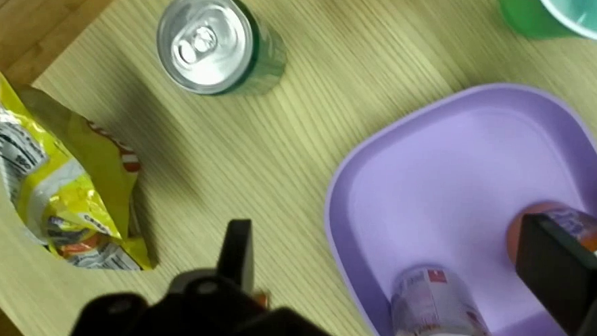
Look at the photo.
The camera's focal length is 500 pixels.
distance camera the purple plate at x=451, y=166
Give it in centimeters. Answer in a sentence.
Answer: That's 35.6 cm.
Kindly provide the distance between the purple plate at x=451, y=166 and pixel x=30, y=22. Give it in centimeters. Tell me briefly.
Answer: Just about 118.6 cm.
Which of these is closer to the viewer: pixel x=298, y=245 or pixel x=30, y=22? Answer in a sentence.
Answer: Pretty sure it's pixel x=298, y=245.
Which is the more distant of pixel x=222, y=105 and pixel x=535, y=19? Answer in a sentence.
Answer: It's pixel x=222, y=105.
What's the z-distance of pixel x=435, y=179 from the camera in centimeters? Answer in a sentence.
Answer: The depth is 35.9 cm.
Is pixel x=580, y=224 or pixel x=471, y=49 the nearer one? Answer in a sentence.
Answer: That's pixel x=580, y=224.
